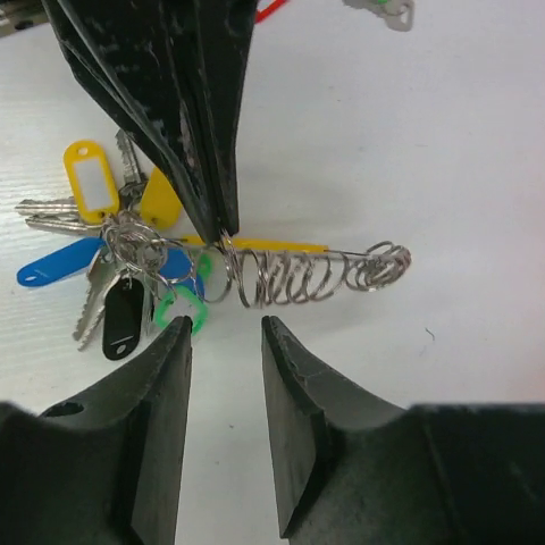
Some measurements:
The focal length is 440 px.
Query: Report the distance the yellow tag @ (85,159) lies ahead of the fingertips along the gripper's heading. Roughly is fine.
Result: In the pointing direction, the distance still to close between the jaws and the yellow tag @ (85,159) is 5 in.
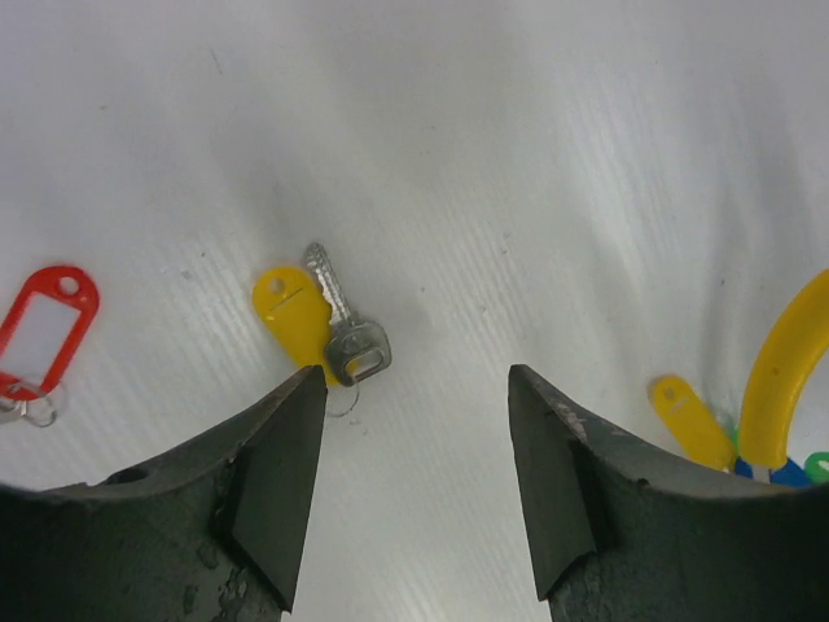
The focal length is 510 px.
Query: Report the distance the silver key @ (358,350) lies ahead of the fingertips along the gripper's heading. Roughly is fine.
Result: In the pointing direction, the distance still to close between the jaws and the silver key @ (358,350) is 1 in.
